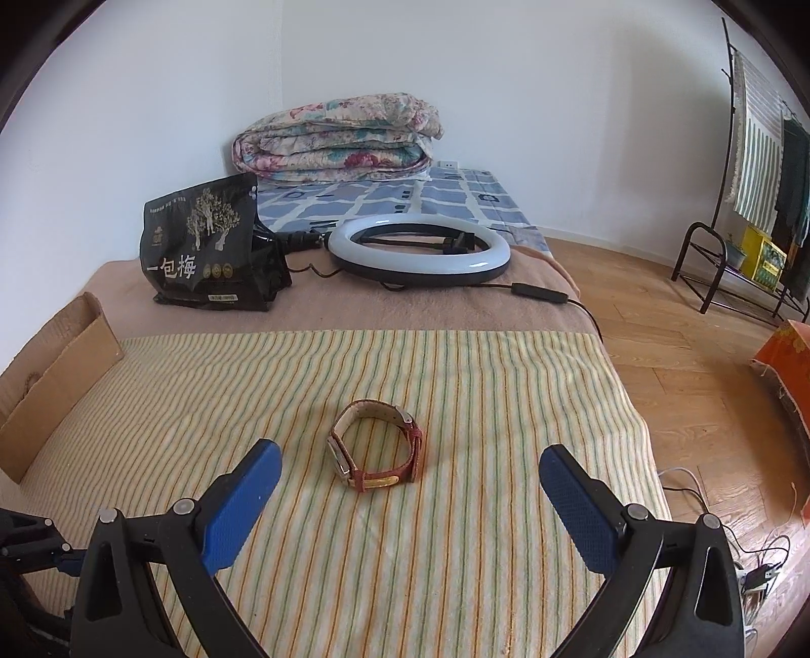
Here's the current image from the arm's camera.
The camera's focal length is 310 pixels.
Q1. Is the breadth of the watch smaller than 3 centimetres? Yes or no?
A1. No

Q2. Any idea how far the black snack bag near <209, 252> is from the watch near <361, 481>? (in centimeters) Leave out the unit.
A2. 30.8

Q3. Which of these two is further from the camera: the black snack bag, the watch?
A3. black snack bag

